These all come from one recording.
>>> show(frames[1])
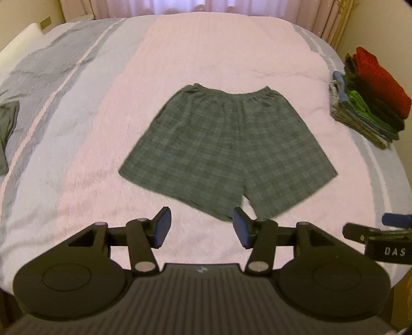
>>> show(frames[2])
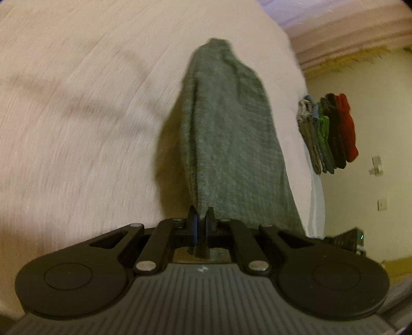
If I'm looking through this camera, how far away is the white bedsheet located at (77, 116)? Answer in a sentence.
It's about 130 mm away.

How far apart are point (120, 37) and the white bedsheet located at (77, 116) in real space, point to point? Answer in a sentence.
They're about 117 mm apart.

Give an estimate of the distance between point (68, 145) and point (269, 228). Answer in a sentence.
It's about 152 mm.

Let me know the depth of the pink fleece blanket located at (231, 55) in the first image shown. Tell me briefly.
Depth: 668 mm.

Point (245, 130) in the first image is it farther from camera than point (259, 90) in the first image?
nope

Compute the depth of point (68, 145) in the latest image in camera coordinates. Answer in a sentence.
That's 121 mm.

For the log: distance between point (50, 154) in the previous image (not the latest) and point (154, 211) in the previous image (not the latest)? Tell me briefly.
Estimated: 361 mm.

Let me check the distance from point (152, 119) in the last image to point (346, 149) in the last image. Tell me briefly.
Estimated: 785 mm.

